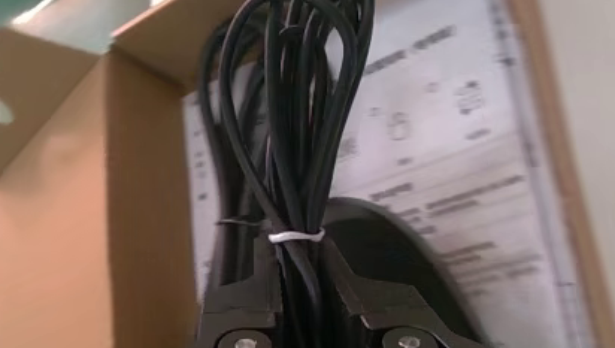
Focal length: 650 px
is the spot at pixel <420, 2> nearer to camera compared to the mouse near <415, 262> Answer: No.
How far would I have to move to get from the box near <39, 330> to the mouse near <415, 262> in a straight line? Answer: They're about 0.206 m apart.
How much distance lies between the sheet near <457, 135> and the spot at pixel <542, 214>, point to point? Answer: Roughly 0.046 m.
